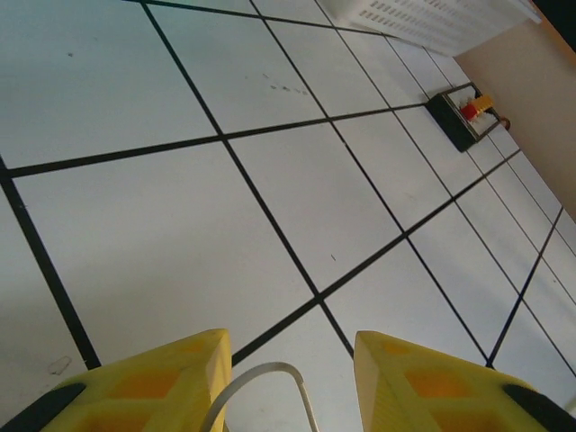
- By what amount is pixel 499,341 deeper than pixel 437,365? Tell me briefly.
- About 18.2 centimeters.
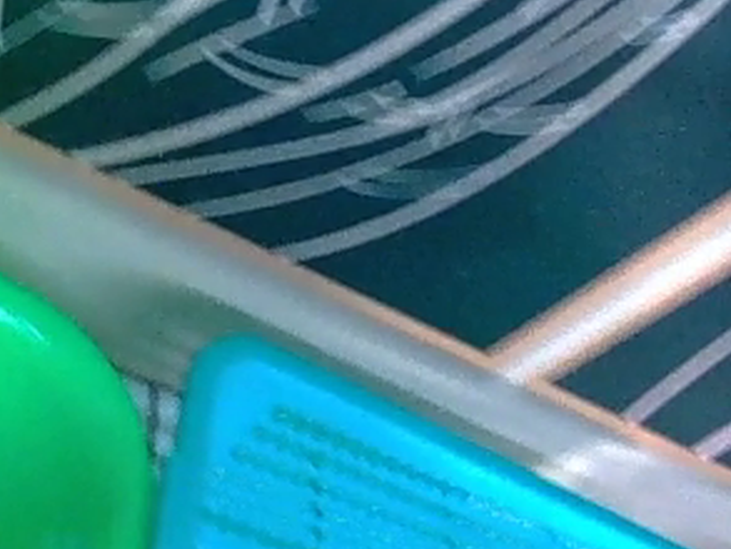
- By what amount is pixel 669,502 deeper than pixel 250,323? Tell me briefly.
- About 19.5 centimeters.
